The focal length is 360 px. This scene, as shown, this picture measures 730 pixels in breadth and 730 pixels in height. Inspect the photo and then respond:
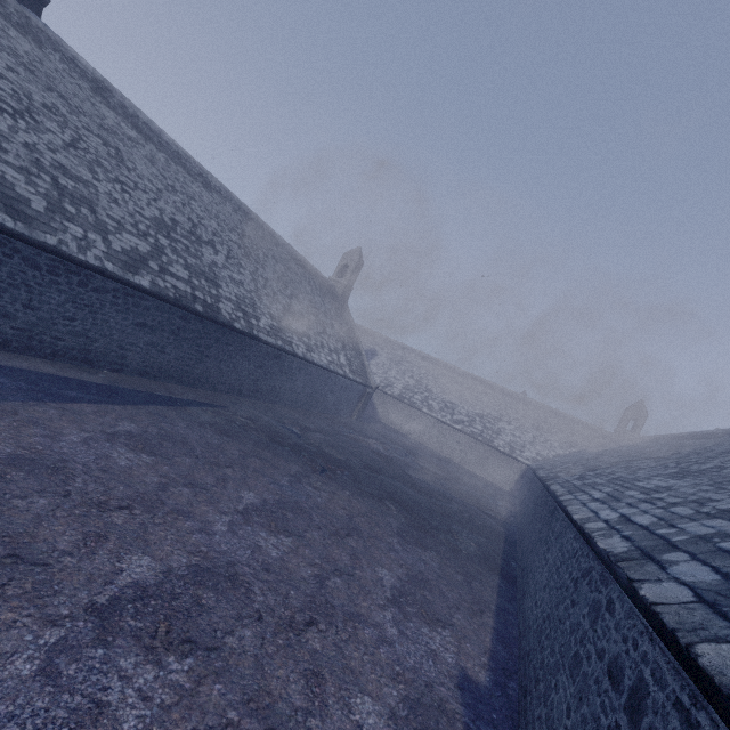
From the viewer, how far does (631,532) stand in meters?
5.08

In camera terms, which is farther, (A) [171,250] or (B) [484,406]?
(B) [484,406]

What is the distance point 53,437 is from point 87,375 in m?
4.44

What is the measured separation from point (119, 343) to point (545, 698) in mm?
13105

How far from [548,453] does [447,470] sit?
40.3ft

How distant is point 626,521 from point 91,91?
19.9 metres

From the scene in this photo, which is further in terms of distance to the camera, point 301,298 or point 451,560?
point 301,298

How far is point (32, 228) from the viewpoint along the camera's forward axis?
8.74 m

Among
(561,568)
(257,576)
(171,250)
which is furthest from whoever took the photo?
(171,250)

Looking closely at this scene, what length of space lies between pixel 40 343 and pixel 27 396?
9.91 ft

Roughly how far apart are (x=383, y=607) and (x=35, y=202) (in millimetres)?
12225

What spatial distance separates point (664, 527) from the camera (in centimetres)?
492

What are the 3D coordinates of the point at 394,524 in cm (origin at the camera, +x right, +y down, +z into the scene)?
(85, 464, 1063)

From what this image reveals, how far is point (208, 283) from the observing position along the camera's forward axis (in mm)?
14391

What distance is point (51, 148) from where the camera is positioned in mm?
10320

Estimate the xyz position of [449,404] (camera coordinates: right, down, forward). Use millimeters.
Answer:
(8665, 4013, 37219)

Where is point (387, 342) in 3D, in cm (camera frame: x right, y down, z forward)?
(277, -277, 4553)

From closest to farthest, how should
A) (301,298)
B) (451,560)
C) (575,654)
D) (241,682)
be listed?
(241,682)
(575,654)
(451,560)
(301,298)

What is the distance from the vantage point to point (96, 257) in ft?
33.1

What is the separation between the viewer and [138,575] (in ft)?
15.0

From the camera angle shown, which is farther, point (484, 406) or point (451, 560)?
point (484, 406)

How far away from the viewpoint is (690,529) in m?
4.56

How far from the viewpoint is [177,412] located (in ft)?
35.9
